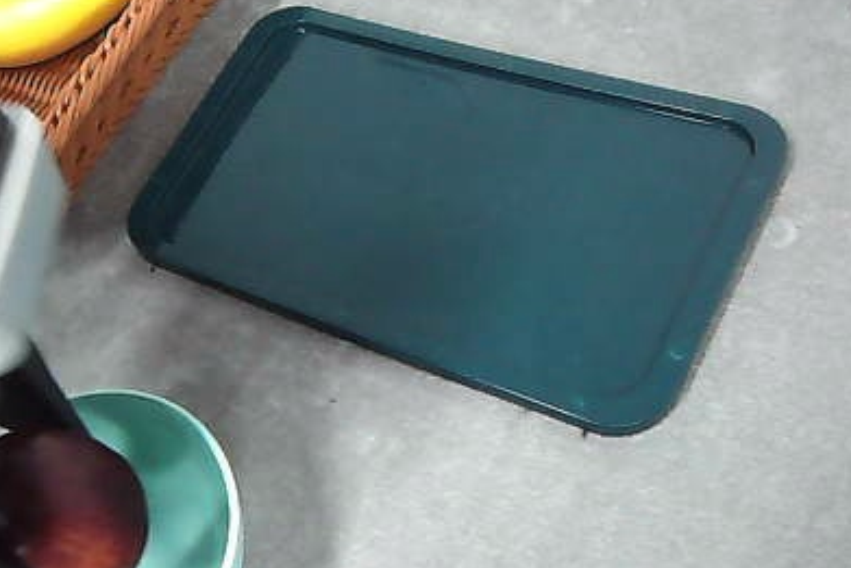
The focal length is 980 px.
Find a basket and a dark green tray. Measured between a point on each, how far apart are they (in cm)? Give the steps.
Basket: at (83, 92), depth ≈ 44.8 cm
Dark green tray: at (527, 229), depth ≈ 42.6 cm
Difference across the image ≈ 20.8 cm
Depth difference = 44.8 - 42.6 = 2.2 cm
Total distance = sqrt(difference across the image^2 + depth difference^2) = sqrt(20.8^2 + 2.2^2) = 20.9 cm
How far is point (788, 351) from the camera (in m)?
0.38
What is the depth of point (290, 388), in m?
0.42
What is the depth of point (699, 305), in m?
0.39
